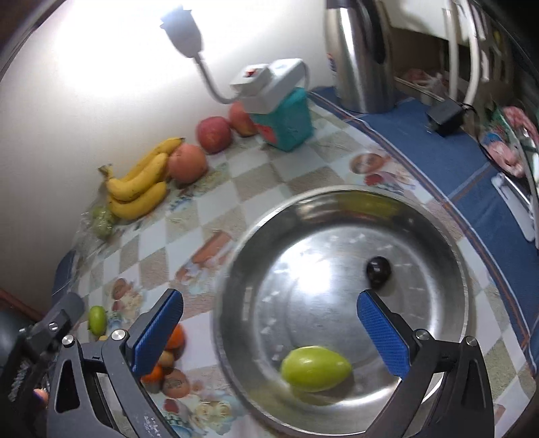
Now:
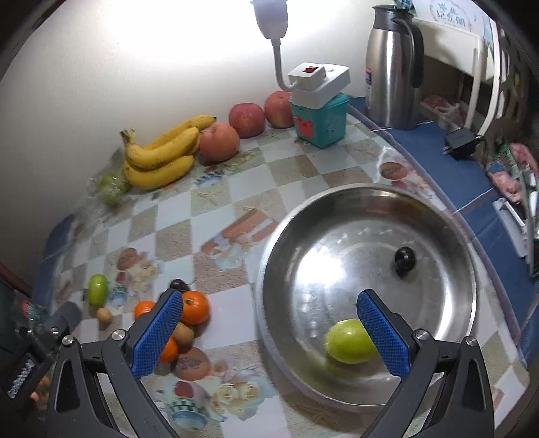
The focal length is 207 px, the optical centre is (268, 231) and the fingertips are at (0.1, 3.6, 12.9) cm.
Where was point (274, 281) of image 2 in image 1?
[233, 306]
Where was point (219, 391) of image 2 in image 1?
[198, 408]
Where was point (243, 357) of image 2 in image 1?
[215, 378]
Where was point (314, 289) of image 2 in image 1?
[277, 311]
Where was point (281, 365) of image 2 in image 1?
[242, 391]
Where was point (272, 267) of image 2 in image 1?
[231, 292]
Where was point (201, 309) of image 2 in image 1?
[178, 334]
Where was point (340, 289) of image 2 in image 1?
[304, 310]
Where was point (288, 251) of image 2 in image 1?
[248, 273]
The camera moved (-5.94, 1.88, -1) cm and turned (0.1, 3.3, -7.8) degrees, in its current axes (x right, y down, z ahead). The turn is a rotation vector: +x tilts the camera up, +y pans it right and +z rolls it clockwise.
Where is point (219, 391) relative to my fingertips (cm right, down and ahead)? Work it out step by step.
Same point in image 1: (198, 408)
Lens distortion: too large to triangulate
Depth ≈ 15.5 cm
Right of the camera ≈ -4.9 cm
Down from the camera ≈ 15.8 cm
Offset = (right, down, depth) − fingertips = (-4.9, 15.8, 15.5) − (0.1, 3.6, 12.9) = (-5.0, 12.2, 2.6) cm
Would closing now pinch that exact spot? no
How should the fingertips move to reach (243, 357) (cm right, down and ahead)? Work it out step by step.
Same point in image 1: (215, 378)
Lens distortion: too large to triangulate
Depth ≈ 17.4 cm
Right of the camera ≈ -2.5 cm
Down from the camera ≈ 12.2 cm
Offset = (right, down, depth) − fingertips = (-2.5, 12.2, 17.4) − (0.1, 3.6, 12.9) = (-2.6, 8.6, 4.5) cm
Would closing now pinch that exact spot? no
